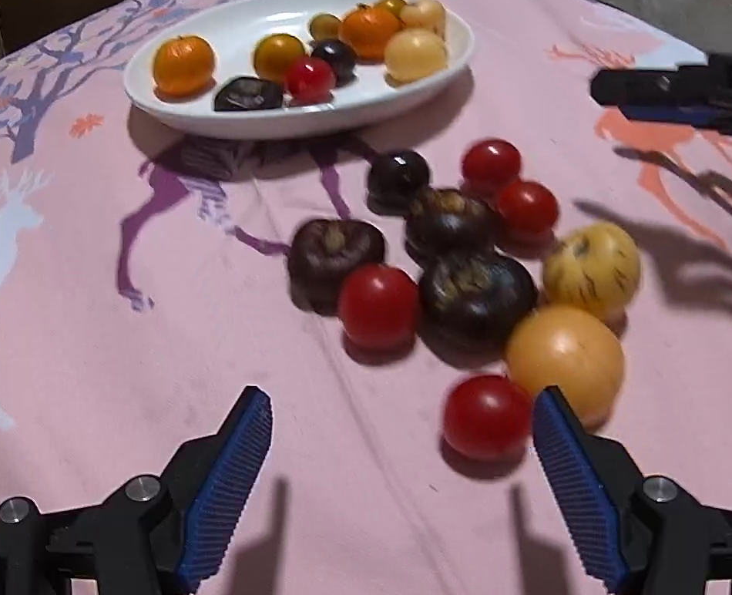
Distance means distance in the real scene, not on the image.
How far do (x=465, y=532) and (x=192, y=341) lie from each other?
0.127 metres

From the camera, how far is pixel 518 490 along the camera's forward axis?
0.466 ft

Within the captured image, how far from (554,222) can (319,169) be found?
0.126 metres

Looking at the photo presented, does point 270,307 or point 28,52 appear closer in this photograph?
point 270,307

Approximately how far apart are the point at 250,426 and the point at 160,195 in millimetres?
188

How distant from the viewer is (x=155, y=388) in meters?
0.172

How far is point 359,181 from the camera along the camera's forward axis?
0.242 m

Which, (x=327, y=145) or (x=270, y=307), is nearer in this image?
(x=270, y=307)

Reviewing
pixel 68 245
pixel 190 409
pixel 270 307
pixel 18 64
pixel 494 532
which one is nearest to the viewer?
pixel 494 532

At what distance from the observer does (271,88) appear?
26.0cm

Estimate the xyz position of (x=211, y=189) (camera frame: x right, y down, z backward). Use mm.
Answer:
(-86, -58, -248)

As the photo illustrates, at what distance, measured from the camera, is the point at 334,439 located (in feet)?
0.521

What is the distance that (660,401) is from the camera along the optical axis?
0.156 metres

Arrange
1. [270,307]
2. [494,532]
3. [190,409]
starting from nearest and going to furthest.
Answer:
[494,532], [190,409], [270,307]

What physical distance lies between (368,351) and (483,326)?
0.045 metres

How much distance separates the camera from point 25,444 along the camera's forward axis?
14.9cm

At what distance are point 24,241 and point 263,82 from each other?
0.582ft

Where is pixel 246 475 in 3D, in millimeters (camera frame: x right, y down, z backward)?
(-28, 41, -101)

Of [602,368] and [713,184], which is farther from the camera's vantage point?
[713,184]

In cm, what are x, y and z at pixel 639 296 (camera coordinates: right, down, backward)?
(12.3, 0.1, -18.9)

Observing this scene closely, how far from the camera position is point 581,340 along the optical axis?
14.5cm

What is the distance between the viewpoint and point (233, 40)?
0.362 metres

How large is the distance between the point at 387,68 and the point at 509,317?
20.7 centimetres
